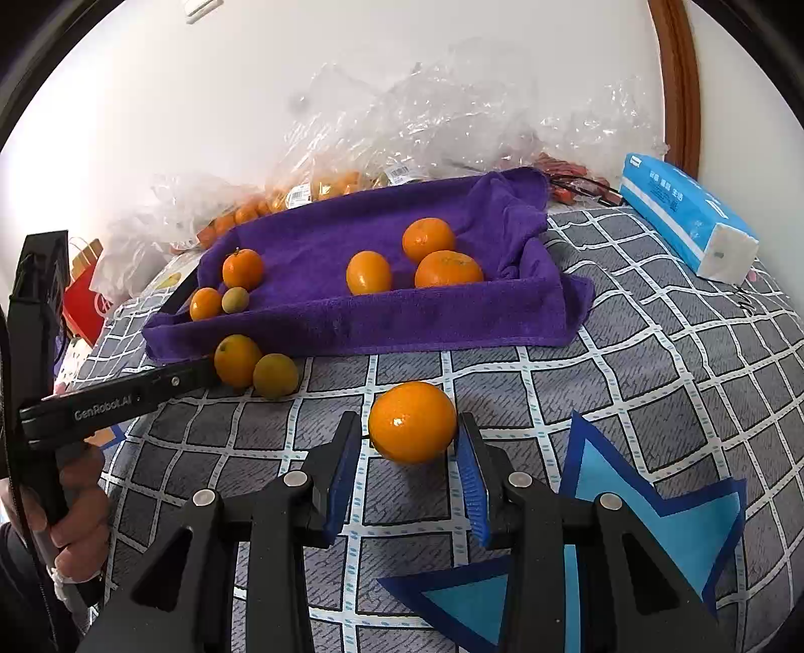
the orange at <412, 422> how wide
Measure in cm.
About 3.2 cm across.
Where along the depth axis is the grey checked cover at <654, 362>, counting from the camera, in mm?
The depth is 125 mm.
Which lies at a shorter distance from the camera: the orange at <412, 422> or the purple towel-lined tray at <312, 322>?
The closer one is the orange.
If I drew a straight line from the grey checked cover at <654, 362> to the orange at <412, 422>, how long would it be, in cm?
Roughly 13.1 cm.
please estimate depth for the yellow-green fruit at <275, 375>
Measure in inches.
Roughly 6.5 in from the viewpoint.
